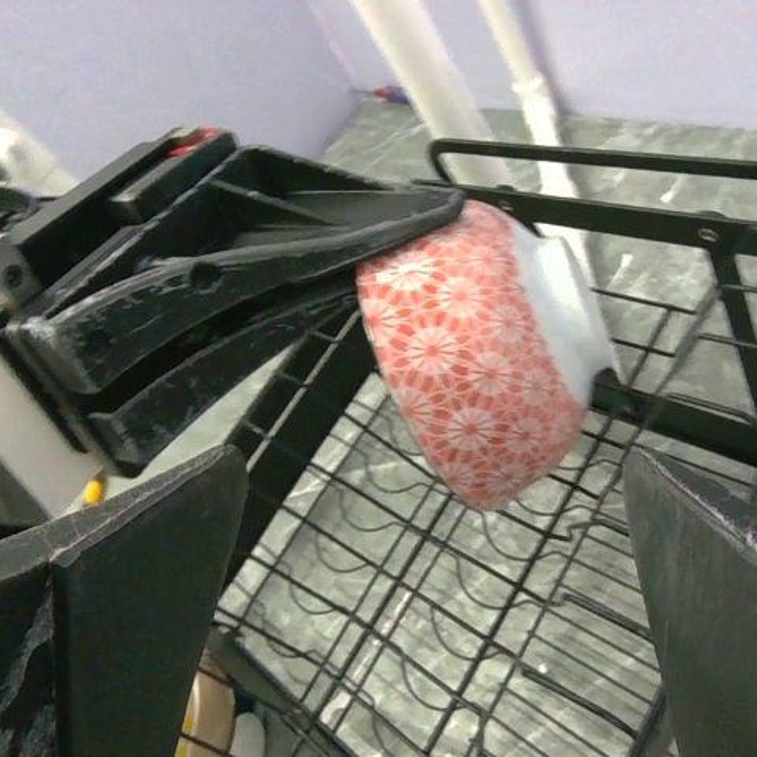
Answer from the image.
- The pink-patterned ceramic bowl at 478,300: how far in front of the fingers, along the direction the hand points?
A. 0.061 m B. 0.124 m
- A
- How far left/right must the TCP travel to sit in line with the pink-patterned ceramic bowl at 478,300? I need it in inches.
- Right 0.4 in.
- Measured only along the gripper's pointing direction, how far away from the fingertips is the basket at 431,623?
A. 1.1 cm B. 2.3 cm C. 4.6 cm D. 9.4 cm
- D
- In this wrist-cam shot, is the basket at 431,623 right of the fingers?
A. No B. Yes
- A
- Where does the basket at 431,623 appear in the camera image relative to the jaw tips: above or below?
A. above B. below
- B
